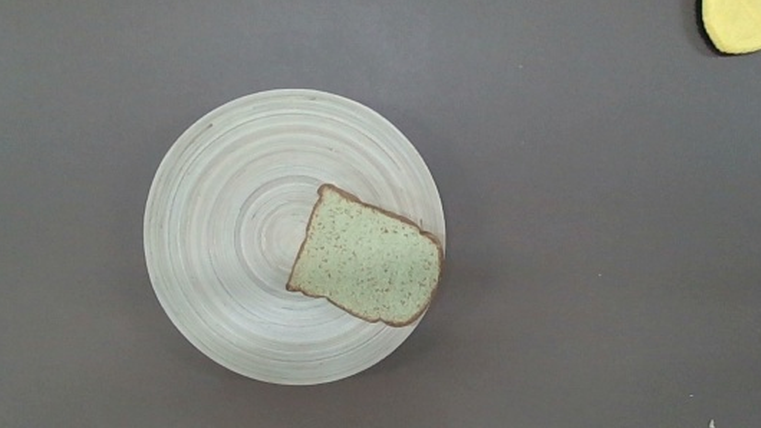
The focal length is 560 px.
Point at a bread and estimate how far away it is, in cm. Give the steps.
Location: (365, 259)
Endpoints: (307, 236), (436, 287)
Span in the image = sqrt((436 - 307)^2 + (287 - 236)^2) = 139 px
Actual span: about 13.7 cm
Distance from the camera = focal length * actual span / span in the image = 560 * 13.7 / 139 = 55.2 cm
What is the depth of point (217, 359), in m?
0.572
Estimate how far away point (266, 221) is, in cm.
57.3
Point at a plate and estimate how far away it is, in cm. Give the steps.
Location: (231, 197)
Endpoints: (244, 375), (337, 96)
Span in the image = sqrt((337 - 244)^2 + (375 - 96)^2) = 294 px
Actual span: about 29.5 cm
Distance from the camera = focal length * actual span / span in the image = 560 * 29.5 / 294 = 56.2 cm
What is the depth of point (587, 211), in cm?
58.0
